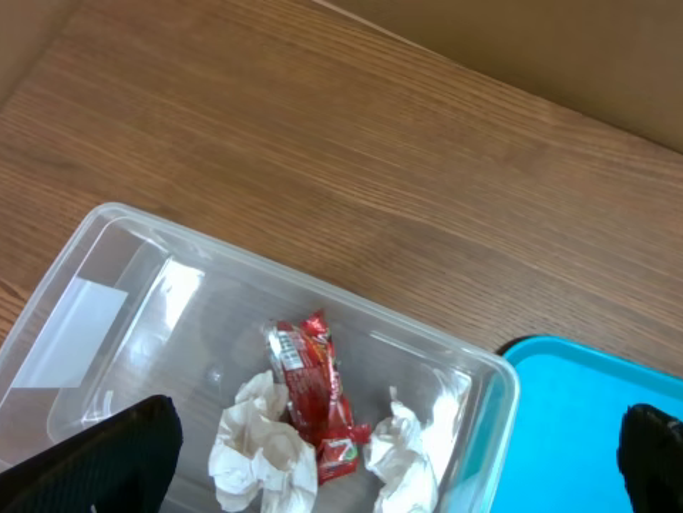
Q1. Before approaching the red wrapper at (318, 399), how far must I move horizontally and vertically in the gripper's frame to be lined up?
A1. 0.063 m left, 0.180 m down

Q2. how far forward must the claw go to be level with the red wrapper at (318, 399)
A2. about 0.198 m

